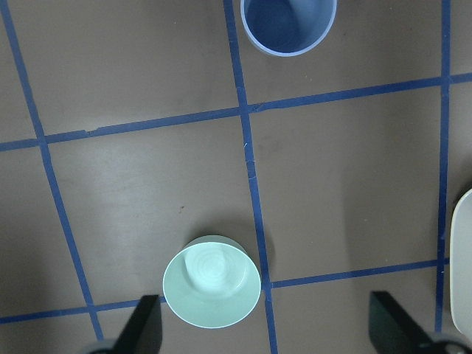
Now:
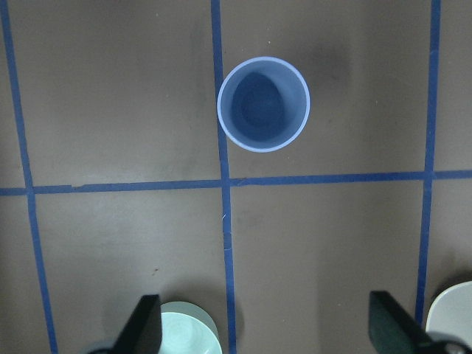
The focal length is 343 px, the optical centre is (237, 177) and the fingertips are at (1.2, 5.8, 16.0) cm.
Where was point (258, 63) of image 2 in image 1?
out of view
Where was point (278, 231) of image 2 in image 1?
[301, 153]
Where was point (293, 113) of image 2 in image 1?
[312, 24]
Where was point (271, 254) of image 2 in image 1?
[295, 177]
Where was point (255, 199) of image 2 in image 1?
[275, 123]
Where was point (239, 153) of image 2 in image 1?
[255, 77]
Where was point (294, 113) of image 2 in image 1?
[313, 23]
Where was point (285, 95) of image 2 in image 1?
[299, 7]
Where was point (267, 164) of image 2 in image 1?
[284, 85]
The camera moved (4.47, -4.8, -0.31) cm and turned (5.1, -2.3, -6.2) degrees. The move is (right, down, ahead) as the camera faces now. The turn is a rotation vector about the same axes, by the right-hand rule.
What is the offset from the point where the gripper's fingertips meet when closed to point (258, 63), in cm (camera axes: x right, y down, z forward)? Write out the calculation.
Same point in image 1: out of view, so can't triangulate
Estimated depth ≈ 29.7 cm
Right of the camera = (x - centre x) * depth / focal length = (258 - 237) * 29.7 / 343 = 1.8 cm
Down from the camera = (y - centre y) * depth / focal length = (63 - 177) * 29.7 / 343 = -9.9 cm
From the fingertips = (right, down, depth) - fingertips = (1.8, -9.9, 29.7) - (1.2, 5.8, 16.0) = (0.6, -15.7, 13.7) cm
Would closing now pinch that exact spot? no
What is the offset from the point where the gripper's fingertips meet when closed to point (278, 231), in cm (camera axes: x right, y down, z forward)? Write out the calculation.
Same point in image 1: (301, 153)
Lens distortion: small
Without the rotation = (301, 153) rotated by (-5.1, 2.3, 6.2) degrees = (316, 191)
Parallax in y = 191 - 231 = -40 px
Pixels from centre = 191 - 177 = 14 px
Depth = (focal length * move down - pixels from centre * move ahead) / parallax = (343 * (-4.8) - 14 * (-0.31)) / (-40) = (-1646.4 - (-4.34)) / (-40) = -1642.06 / (-40) = 41.1 cm
Right of the camera = (x - centre x) * depth / focal length = (278 - 237) * 41.1 / 343 = 4.9 cm
Down from the camera = (y - centre y) * depth / focal length = (231 - 177) * 41.1 / 343 = 6.5 cm
From the fingertips = (right, down, depth) - fingertips = (4.9, 6.5, 41.1) - (1.2, 5.8, 16.0) = (3.7, 0.7, 25.1) cm
Would closing now pinch that exact spot? no
